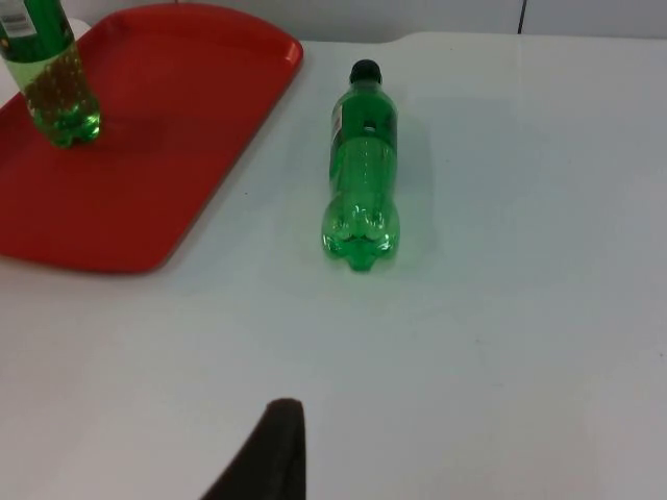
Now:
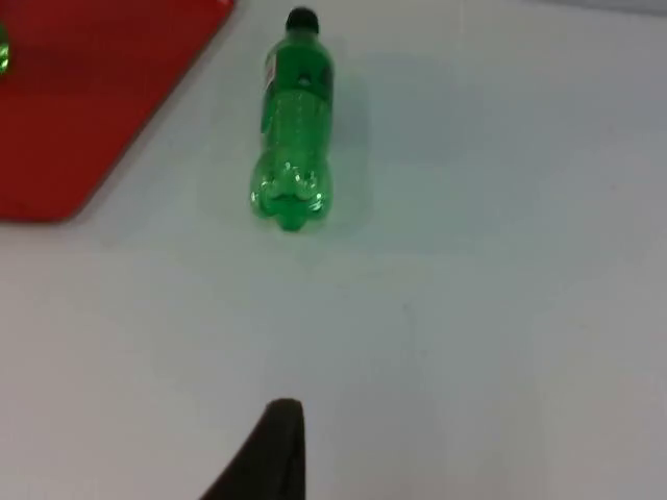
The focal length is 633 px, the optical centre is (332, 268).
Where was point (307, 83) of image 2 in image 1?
[373, 130]
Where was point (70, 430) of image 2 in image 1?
[159, 466]
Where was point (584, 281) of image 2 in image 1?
[663, 312]
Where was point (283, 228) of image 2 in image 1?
[354, 269]
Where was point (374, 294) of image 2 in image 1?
[446, 330]
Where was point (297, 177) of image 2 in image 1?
[366, 219]
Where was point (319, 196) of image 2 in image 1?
[387, 236]
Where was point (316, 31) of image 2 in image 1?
[378, 81]
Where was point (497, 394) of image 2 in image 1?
[578, 428]
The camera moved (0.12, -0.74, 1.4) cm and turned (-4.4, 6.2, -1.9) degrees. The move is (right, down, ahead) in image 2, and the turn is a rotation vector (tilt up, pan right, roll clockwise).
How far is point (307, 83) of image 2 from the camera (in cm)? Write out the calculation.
Same point in image 1: (373, 130)
Lens distortion: small
Without the rotation = (373, 130) rotated by (4.4, -6.2, 1.9) degrees = (310, 79)
Disparity in y = 79 - 83 = -4 px, too small to triangulate
Estimated depth ≈ 49.8 cm
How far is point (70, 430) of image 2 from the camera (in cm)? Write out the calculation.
Same point in image 1: (159, 466)
Lens distortion: small
Without the rotation = (159, 466) rotated by (4.4, -6.2, 1.9) degrees = (81, 413)
Disparity in y = 413 - 430 = -17 px
Pixels from centre = 413 - 268 = 145 px
Depth = (focal length * move down - pixels from centre * move ahead) / disparity = (633 * (-0.74) - 145 * 1.4) / (-17) = (-468.42 - 203) / (-17) = -671.42 / (-17) = 39.5 cm
